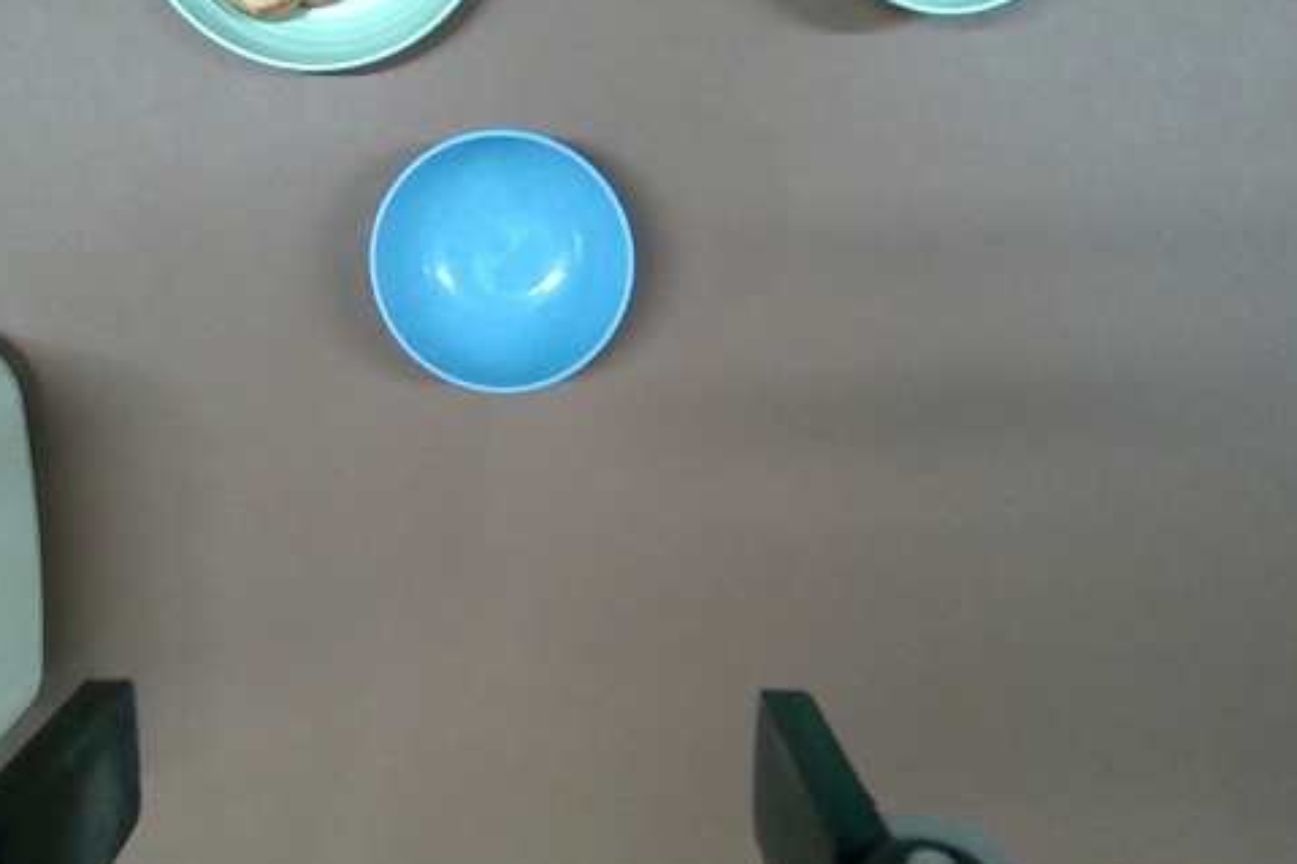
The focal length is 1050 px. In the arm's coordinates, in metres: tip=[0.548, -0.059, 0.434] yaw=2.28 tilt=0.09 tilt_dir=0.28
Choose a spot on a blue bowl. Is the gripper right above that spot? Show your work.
Blue bowl: pixel (502, 236)
Spot straight below the gripper: (524, 337)
Offset right in the picture ≈ -0.012 m
Offset up in the picture ≈ 0.054 m
Picture right, in the arm's axes = (cos(yaw), sin(yaw)) = (cos(2.28), sin(2.28)) = (-0.651, 0.759)
Picture up, in the arm's axes = (-sin(yaw), cos(yaw)) = (-0.759, -0.651)
Move = offset right * picture right + offset up * picture up = -0.012 * (-0.651, 0.759) + 0.054 * (-0.759, -0.651) = (-0.033, -0.044) m
Goal = tip + move = (0.548, -0.059) + (-0.033, -0.044) = (0.515, -0.103) m
Length of the move = sqrt((-0.033)^2 + (-0.044)^2) = 0.055 m
Lined up (within 0.02 m)? 0.055 >= 0.02, so no
